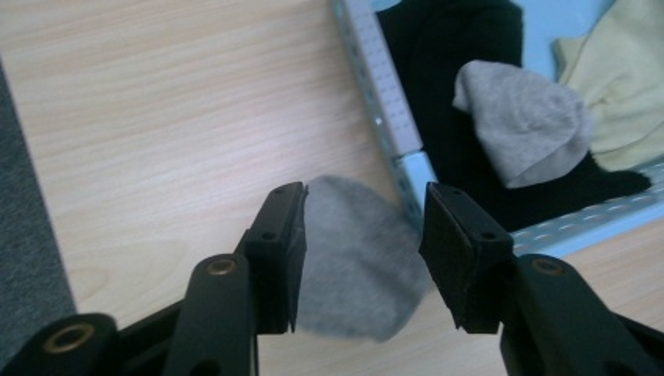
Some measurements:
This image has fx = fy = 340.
Q: How far back from the lens is the basket near (392, 132), in centimeters?
A: 15 cm
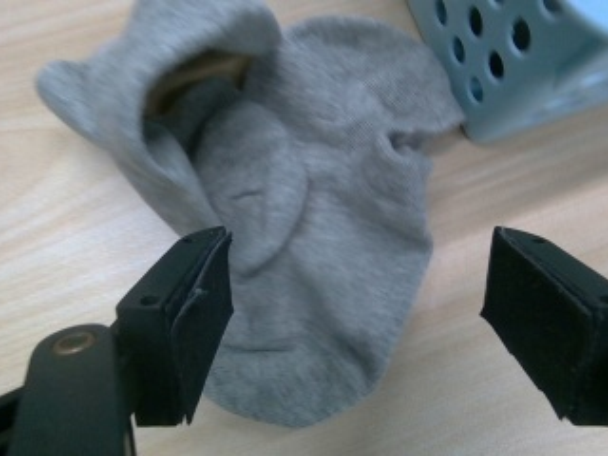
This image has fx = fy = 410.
Q: How far back from the lens is pixel (200, 116), in centimeters?
A: 14 cm
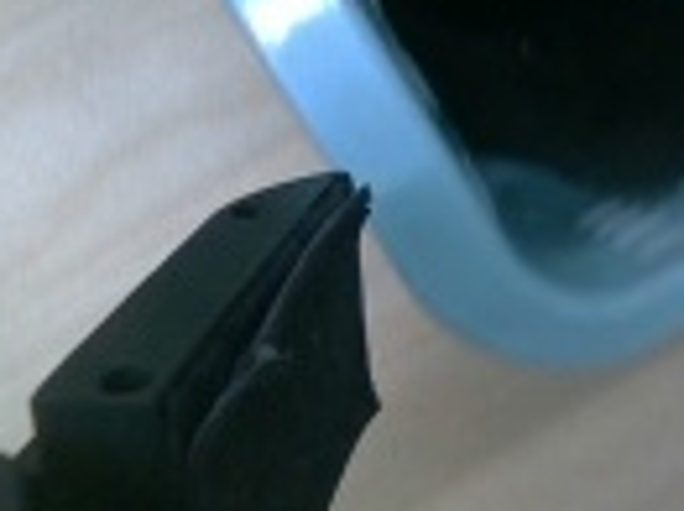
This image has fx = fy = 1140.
Q: How far back from the lens is pixel (519, 351), in centimeters?
A: 12 cm
